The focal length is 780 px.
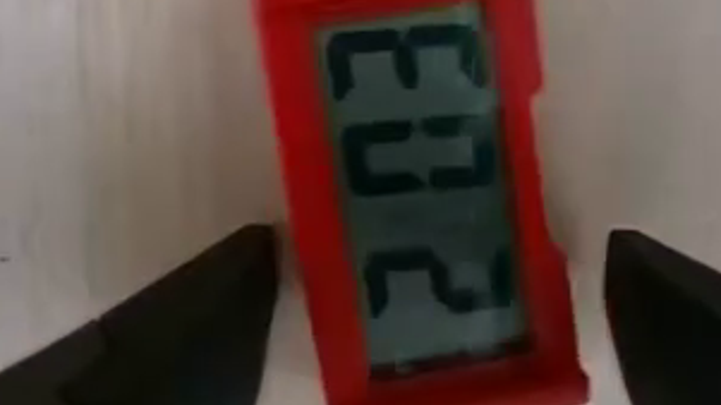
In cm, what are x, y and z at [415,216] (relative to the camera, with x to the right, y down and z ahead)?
(0.7, 0.2, 10.0)

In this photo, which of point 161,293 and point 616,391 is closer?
point 161,293

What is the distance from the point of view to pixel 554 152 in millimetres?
111

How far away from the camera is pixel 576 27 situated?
0.107 meters

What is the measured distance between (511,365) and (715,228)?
3.9 cm

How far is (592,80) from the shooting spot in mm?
109

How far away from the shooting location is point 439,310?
103 millimetres

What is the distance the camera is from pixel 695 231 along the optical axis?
116mm

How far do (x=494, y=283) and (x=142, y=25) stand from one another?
58mm

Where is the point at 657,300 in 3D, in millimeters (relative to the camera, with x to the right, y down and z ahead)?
(34, 11, 90)

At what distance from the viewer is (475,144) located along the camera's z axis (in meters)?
0.098

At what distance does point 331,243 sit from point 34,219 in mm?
41

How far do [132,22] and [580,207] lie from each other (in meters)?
0.068

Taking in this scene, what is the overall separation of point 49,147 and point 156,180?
0.049 ft

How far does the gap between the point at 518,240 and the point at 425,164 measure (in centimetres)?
1.6

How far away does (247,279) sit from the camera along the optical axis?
92 mm

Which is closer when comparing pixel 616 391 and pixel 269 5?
pixel 269 5

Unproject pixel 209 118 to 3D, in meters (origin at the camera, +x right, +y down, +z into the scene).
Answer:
(-0.021, -0.011, 0.105)

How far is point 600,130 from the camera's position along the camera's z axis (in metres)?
0.111

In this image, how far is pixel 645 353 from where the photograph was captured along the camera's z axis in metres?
0.094
